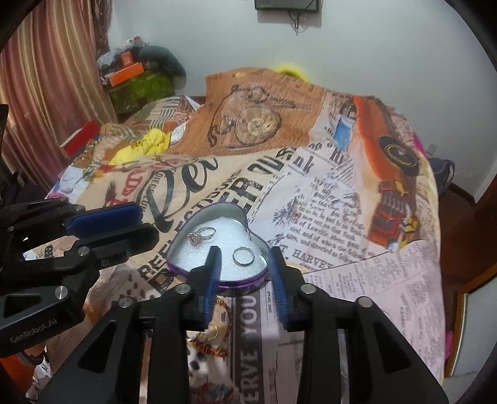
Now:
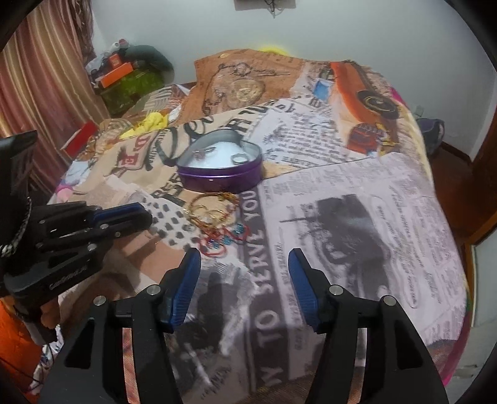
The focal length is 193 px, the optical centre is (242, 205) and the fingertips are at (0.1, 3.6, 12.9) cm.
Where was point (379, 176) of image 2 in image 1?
[394, 281]
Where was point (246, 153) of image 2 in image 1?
[251, 249]
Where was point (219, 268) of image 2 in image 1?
[210, 388]
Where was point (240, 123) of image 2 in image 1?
[249, 187]
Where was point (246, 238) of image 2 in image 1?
[239, 357]
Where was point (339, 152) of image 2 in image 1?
[358, 245]
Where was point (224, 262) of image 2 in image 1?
[215, 382]
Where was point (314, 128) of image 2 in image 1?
[335, 207]
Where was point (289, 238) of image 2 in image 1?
[284, 363]
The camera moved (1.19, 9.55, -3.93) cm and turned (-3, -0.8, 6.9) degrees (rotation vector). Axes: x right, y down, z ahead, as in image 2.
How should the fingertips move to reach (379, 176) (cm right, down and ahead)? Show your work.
Match in image 1: (394, 281)
Lens distortion: too large to triangulate
Depth by eye ≈ 19.9 cm
Right of the camera ≈ 17.7 cm
Down from the camera ≈ -3.7 cm
Offset = (right, down, depth) - fingertips = (17.7, -3.7, 19.9) - (0.1, 3.6, 12.9) = (17.6, -7.3, 7.0) cm
Would closing now pinch that exact spot? no
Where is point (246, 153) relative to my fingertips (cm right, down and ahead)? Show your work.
Match in image 1: (251, 249)
Lens distortion: small
With the camera's turn undone = (251, 249) rotated by (3, 0.8, -6.9) degrees = (258, 237)
Disparity in y = 237 - 153 = 84 px
Pixels from centre = 237 - 205 = 32 px
Depth = (focal length · move down - pixels from centre · move ahead) / disparity = (193 · 9.55 - 32 · (-3.93)) / 84 = (1843.15 - (-125.76)) / 84 = 1968.91 / 84 = 23.4 cm
Right of the camera ≈ 0.6 cm
Down from the camera ≈ -6.5 cm
Offset = (right, down, depth) - fingertips = (0.6, -6.5, 23.4) - (0.1, 3.6, 12.9) = (0.5, -10.1, 10.5) cm
Would closing now pinch that exact spot? no
